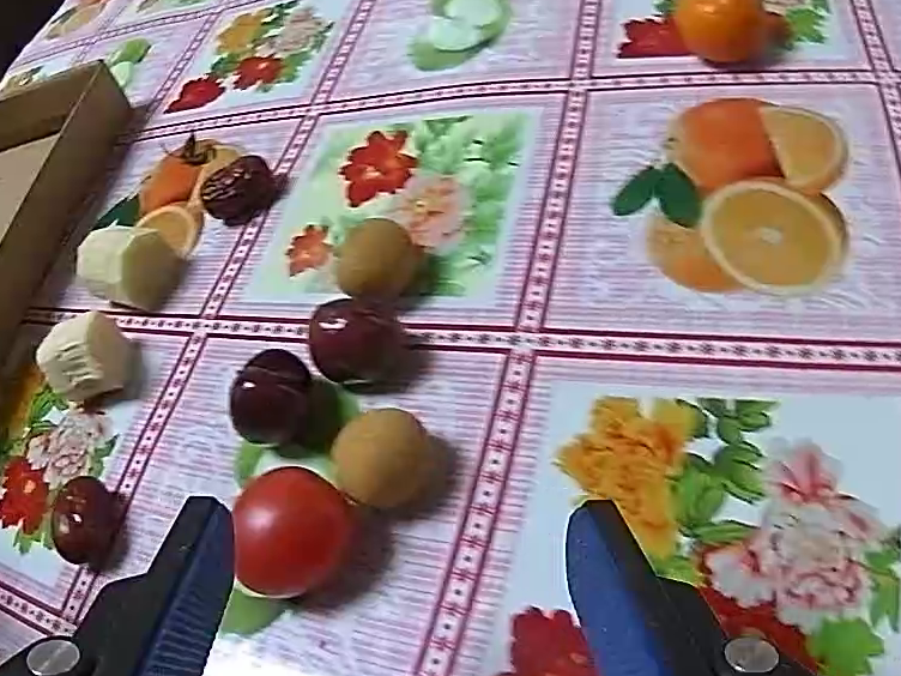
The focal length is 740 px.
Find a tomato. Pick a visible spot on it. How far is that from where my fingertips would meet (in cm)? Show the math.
Where the fingertips would meet: at (402, 526), depth ≈ 12.9 cm
Tomato: at (292, 523), depth ≈ 17.7 cm
Forward = object depth - fingertip depth = 17.7 - 12.9 = 4.8 cm
Right of the fingertips ≈ -2.7 cm
Down from the fingertips ≈ 1.3 cm
Distance = √(forward² + right² + down²) = √(4.8² + (-2.7)² + 1.3²) = 5.7 cm
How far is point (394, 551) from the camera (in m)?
0.191
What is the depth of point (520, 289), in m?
0.229
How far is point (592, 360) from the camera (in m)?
0.205
